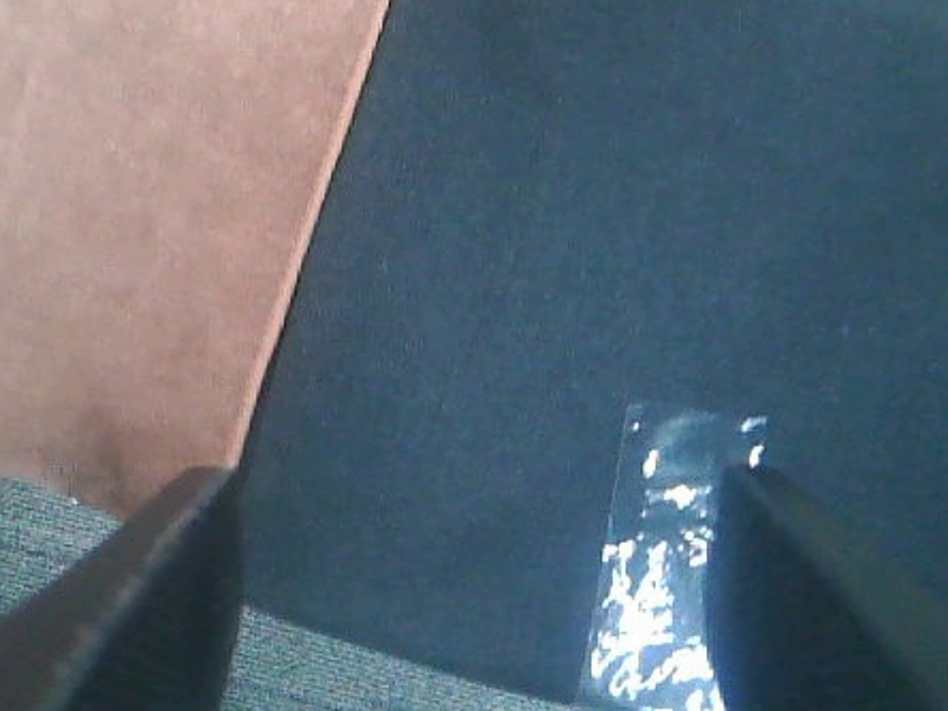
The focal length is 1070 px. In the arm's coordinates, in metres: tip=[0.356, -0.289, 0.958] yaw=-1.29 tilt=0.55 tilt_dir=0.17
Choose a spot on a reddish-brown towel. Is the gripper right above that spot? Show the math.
Reddish-brown towel: pixel (88, 16)
Where the gripper would land: (411, 493)
Gap right in the image ~ -0.118 m
Gap up in the image ~ 0.168 m
Image right, in the arm's axes = (cos(yaw), sin(yaw)) = (cos(-1.29), sin(-1.29)) = (0.277, -0.961)
Image up, in the arm's axes = (-sin(yaw), cos(yaw)) = (0.961, 0.277)
Move = gap right * image right + gap up * image up = -0.118 * (0.277, -0.961) + 0.168 * (0.961, 0.277) = (0.129, 0.160) m
Target = tip + move = (0.356, -0.289) + (0.129, 0.160) = (0.485, -0.129) m
Distance to move = sqrt(0.129**2 + 0.160**2) = 0.206 m
Lined up (within 0.02 m)? 0.206 >= 0.02, so no
